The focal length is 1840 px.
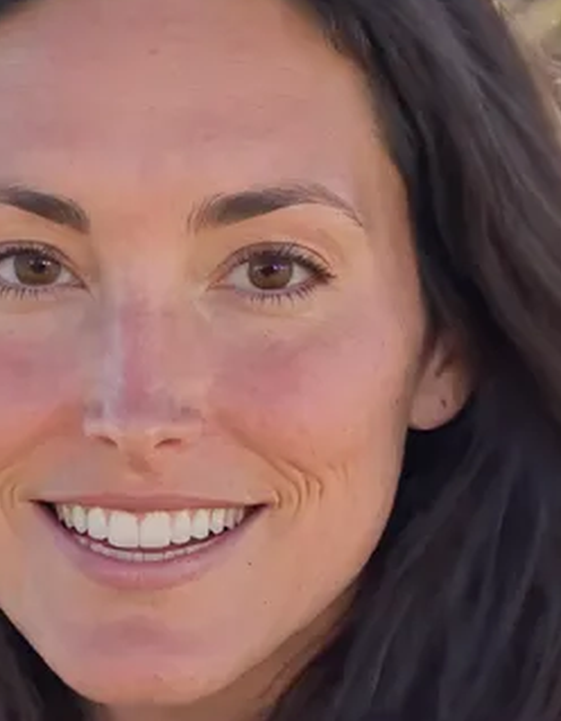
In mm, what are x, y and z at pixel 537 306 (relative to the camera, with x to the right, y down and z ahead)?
(208, -44, 1490)

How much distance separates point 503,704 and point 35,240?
19.6 inches

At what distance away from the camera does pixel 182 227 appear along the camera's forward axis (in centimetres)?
136

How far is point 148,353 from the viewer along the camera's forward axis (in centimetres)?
135

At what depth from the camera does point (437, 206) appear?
1.49 m

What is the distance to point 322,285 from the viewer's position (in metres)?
1.41

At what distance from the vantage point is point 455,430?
1.55 metres

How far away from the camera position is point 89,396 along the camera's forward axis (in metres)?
1.36

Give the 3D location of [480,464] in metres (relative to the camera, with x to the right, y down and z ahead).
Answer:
(0.17, 0.09, 1.51)

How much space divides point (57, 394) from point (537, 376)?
15.4 inches

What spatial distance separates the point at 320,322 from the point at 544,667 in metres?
0.31

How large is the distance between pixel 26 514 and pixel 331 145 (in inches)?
14.7

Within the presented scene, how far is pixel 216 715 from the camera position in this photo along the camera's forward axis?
1.54 meters

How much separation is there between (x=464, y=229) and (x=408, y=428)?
17 cm

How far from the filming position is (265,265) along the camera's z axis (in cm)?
138

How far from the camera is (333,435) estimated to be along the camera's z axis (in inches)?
54.3

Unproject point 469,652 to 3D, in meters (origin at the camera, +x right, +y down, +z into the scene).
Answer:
(0.15, 0.22, 1.40)

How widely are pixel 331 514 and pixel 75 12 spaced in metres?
0.44
